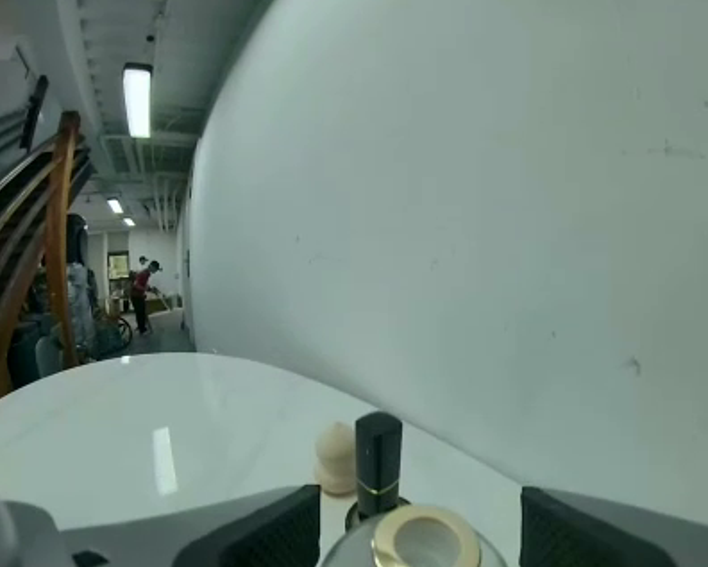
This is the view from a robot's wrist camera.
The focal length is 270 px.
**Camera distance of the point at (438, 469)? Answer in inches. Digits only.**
8

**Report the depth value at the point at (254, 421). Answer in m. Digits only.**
0.29

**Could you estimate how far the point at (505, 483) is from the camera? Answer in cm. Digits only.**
18

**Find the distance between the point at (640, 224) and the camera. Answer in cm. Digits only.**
12

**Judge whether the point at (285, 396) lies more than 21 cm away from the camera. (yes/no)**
Yes

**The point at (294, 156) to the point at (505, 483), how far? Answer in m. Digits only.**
0.63

